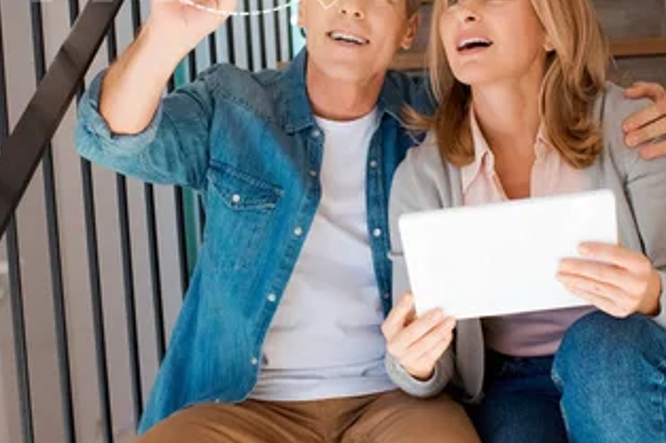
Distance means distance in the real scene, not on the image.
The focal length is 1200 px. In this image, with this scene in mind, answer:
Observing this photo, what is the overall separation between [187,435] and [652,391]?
1.58 ft

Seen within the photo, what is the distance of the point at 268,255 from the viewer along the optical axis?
135 centimetres

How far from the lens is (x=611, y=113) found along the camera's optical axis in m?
1.30

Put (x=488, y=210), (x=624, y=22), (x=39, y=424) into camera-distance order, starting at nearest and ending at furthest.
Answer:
(x=488, y=210)
(x=624, y=22)
(x=39, y=424)

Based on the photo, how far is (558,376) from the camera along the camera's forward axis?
1149mm

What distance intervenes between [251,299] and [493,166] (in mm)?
310

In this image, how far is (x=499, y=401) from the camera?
1.28m

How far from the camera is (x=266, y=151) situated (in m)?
1.39

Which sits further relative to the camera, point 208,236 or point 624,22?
point 624,22

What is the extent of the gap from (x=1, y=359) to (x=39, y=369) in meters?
0.21

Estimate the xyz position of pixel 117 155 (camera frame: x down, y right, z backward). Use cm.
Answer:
(-7, -23, -128)

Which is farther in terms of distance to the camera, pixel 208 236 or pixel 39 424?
pixel 39 424

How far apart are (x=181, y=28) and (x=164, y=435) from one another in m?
0.42

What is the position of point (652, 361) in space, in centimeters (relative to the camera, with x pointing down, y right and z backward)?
(13, 29, -109)

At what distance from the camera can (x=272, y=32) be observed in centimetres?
250

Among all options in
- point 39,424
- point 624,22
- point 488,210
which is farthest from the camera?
point 39,424

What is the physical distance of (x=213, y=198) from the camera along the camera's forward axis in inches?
55.3

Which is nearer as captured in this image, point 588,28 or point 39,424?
point 588,28

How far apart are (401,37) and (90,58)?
381 millimetres

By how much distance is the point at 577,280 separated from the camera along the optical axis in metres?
1.08

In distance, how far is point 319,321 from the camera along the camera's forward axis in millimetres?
1366

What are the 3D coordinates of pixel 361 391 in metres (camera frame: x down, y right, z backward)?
(0.19, 0.03, -1.36)

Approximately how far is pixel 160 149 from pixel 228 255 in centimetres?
14
